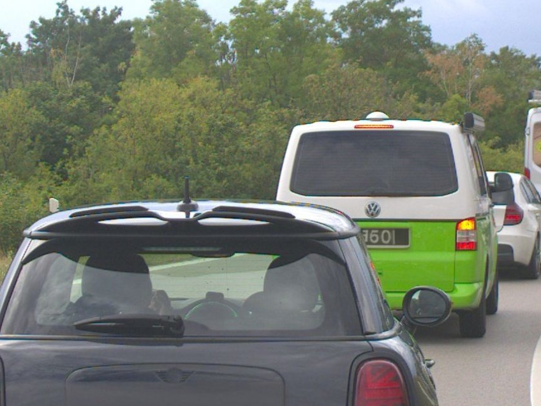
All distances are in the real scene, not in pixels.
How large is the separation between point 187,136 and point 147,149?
322 centimetres

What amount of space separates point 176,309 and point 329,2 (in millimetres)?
65415

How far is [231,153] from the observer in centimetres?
5661

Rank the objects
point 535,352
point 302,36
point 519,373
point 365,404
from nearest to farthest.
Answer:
point 365,404 < point 519,373 < point 535,352 < point 302,36

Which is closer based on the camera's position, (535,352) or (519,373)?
(519,373)

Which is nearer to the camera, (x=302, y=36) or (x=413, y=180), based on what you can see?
(x=413, y=180)

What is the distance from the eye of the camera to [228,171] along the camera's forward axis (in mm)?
56232

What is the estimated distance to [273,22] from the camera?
7077 centimetres

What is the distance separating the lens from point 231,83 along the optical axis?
210ft

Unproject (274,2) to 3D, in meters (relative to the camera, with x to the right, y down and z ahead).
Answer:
(0.12, -6.48, 71.08)

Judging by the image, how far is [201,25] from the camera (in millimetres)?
71180

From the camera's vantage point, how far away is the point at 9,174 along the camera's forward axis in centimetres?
6084

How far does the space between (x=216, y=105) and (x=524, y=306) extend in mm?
34253

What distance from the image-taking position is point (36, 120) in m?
66.8

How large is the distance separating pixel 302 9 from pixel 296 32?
1.35 metres

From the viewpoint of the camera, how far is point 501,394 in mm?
14873

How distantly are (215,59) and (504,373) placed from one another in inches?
2151

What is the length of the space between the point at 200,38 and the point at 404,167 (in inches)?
2088

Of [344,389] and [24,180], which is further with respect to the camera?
[24,180]

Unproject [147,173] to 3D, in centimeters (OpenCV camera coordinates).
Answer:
(-323, -76, 5752)

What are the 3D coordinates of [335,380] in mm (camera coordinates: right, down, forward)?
(197, 533, 6629)

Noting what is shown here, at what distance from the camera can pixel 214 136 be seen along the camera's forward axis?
57074 mm

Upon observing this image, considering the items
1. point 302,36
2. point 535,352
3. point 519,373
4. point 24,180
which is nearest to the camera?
point 519,373
